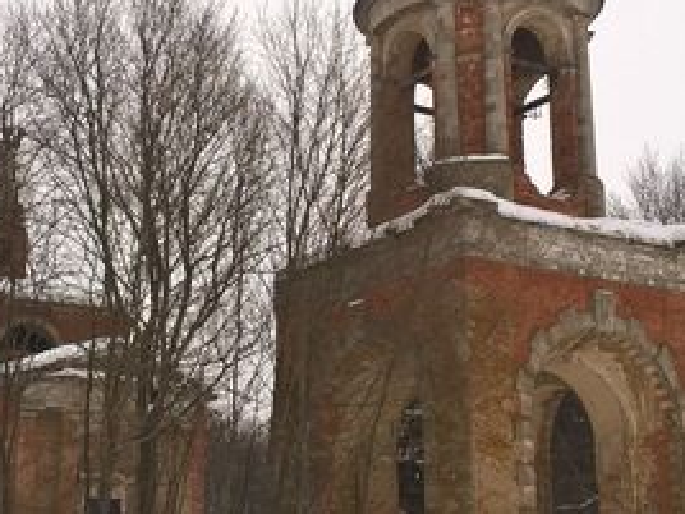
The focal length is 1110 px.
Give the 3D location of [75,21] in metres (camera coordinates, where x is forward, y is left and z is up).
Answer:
(16.06, 3.93, 3.46)

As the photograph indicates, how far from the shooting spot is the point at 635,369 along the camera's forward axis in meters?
17.8

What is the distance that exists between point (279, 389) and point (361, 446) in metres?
3.57

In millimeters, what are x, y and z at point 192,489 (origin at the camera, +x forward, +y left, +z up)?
(29102, 3955, -6142)

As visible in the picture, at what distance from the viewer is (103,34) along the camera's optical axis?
15.9m

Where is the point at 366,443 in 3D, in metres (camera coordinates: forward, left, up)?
(18.07, -0.38, -3.02)

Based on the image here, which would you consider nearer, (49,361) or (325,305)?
(325,305)

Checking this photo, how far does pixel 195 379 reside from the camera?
15.6m

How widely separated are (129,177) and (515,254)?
5.63 metres

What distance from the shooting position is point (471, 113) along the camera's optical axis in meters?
17.4

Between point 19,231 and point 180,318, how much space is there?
8.53 m

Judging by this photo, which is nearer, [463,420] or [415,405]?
[463,420]

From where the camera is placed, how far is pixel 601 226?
56.6 feet

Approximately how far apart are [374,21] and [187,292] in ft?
21.9

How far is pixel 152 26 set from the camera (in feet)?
51.0

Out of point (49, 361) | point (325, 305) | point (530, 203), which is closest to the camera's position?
point (325, 305)

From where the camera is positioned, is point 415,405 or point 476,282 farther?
point 415,405

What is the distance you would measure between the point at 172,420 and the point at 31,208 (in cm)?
505

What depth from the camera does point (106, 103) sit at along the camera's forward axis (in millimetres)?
15737

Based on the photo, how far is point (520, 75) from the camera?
19.5 m

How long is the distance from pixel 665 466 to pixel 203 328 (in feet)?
24.7

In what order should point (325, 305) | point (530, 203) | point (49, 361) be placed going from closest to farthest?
point (325, 305)
point (530, 203)
point (49, 361)

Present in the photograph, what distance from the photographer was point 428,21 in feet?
59.2
